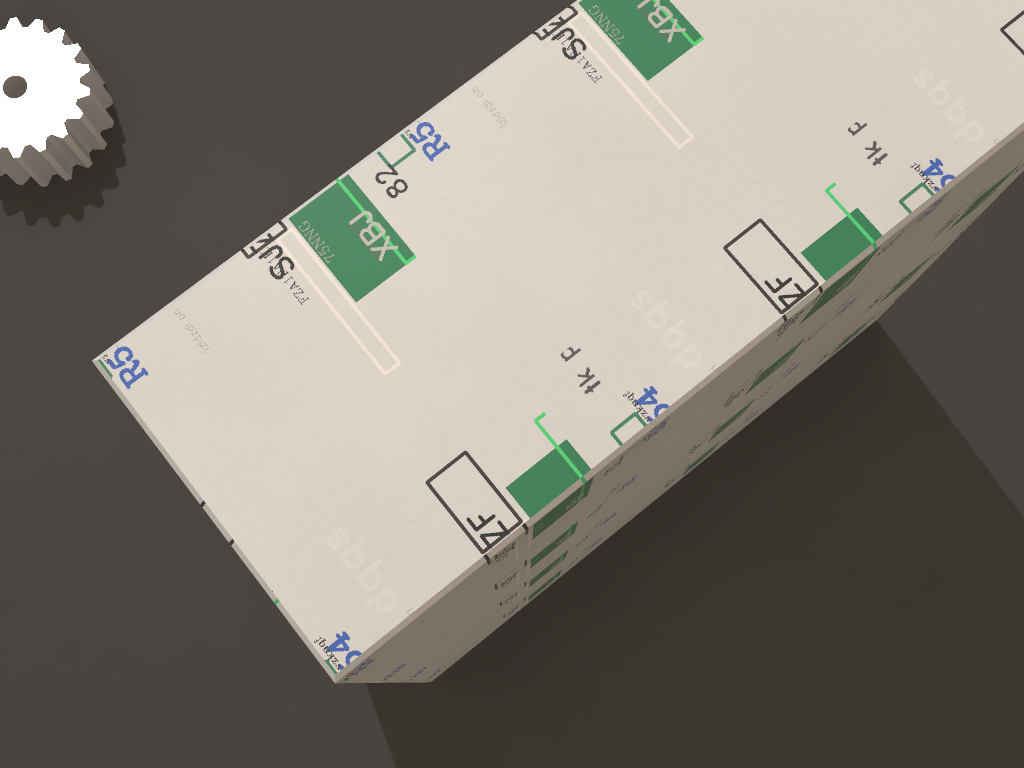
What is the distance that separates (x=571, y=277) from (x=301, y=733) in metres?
0.22

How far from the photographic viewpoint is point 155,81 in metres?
0.41

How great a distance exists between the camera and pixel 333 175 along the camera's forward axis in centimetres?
40.8

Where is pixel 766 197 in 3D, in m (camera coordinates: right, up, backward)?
(0.037, 0.027, -0.197)

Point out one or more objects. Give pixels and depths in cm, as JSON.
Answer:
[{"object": "gear", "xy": [47, 104], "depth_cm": 38.9}]

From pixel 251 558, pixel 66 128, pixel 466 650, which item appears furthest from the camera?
pixel 66 128

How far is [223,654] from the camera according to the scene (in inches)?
14.87

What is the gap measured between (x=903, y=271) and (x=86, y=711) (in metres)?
0.25

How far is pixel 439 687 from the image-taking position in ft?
1.23

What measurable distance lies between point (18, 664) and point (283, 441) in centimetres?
22.7

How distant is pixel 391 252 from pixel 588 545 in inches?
6.38

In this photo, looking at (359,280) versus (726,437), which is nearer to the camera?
(359,280)

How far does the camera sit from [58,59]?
1.286 feet

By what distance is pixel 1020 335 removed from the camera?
1.298 feet

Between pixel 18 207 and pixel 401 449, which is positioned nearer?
pixel 401 449

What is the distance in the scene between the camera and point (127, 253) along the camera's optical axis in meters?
0.40

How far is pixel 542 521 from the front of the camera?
19.4 centimetres

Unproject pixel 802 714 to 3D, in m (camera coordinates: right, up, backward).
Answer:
(0.080, -0.092, -0.373)
